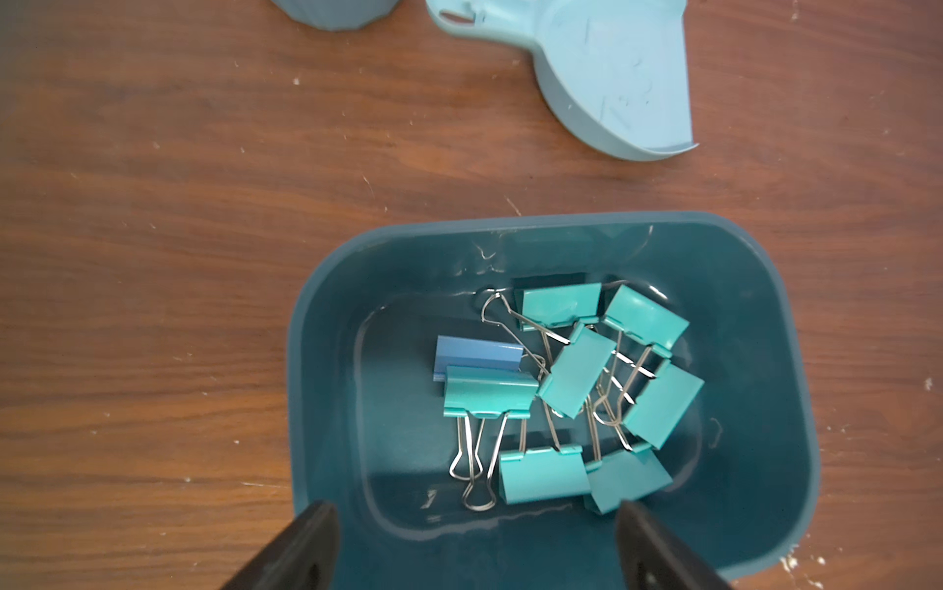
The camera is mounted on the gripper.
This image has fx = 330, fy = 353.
[request] In this image, would the blue clip at pixel <457, 351> be right or left of the teal clip at pixel <636, 316>?
[reply] left
[request] If the gripper wants to line up with the dustpan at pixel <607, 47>, which way should it move laterally?
[reply] right
[request] Which horizontal way, in image terms, does the dark teal storage box at pixel <391, 291> need to be moved to align with the gripper?
[reply] right
[request] To bring the dustpan over to the blue clip at pixel <457, 351>, does the robot need to move it down or up in the image?
[reply] down
[request] Take the dustpan as the reference point: in the frame, is the teal clip at pixel <636, 316> up or down from it?
[reply] down
[request] In the wrist camera image, which vertical direction is the dark teal storage box at pixel <391, 291> from the dustpan? Reply with down or up.
[reply] down
